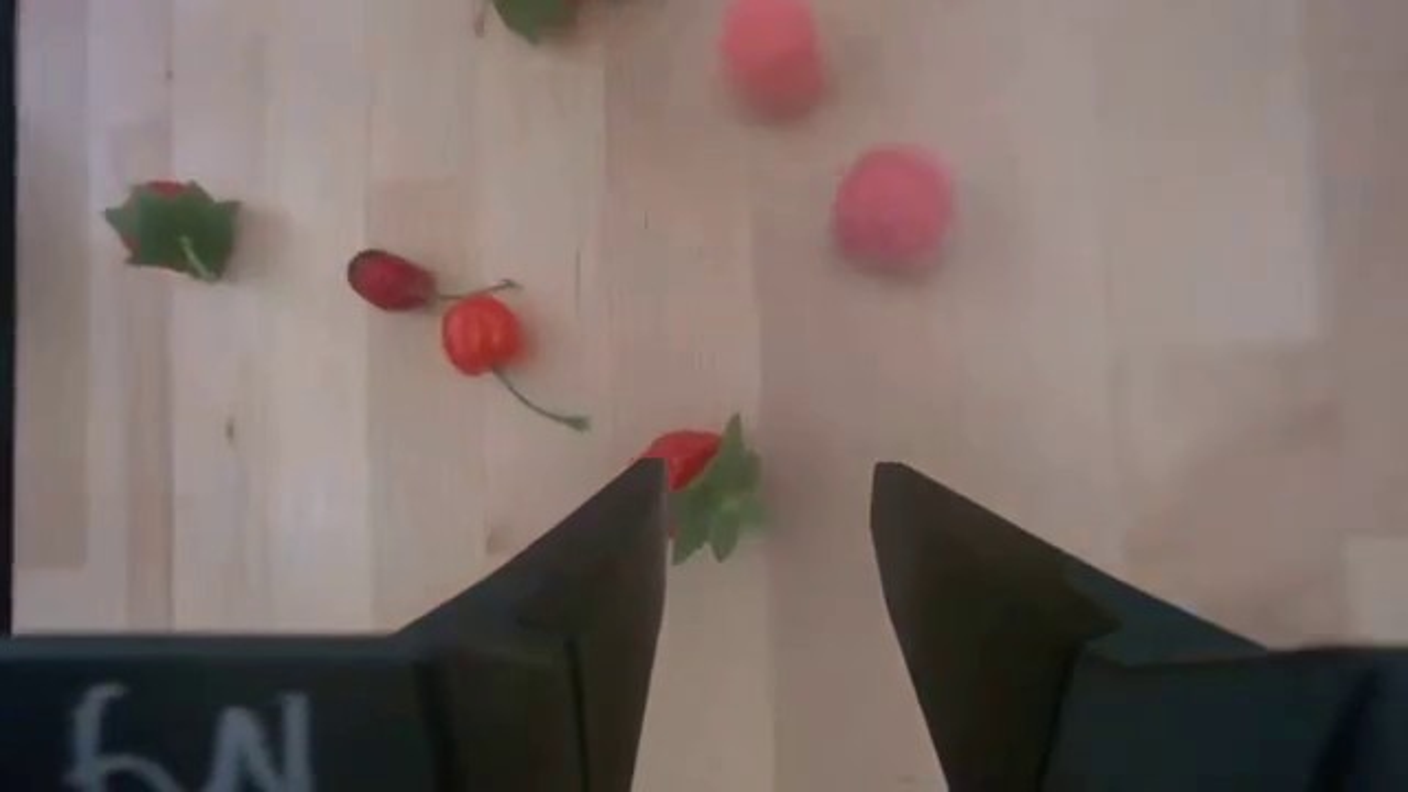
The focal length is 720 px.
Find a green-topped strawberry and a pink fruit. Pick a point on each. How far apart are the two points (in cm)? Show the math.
Green-topped strawberry: at (172, 223), depth ~ 24.5 cm
Pink fruit: at (892, 212), depth ~ 17.7 cm
Gap in the image plane ~ 23.1 cm
Depth gap = 24.5 - 17.7 = 6.8 cm
Straight-line distance = sqrt(gap in the image plane**2 + depth gap**2) = sqrt(23.1**2 + 6.8**2) = 24.1 cm
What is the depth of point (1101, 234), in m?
0.18
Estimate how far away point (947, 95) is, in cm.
19.7
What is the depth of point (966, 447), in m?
0.19
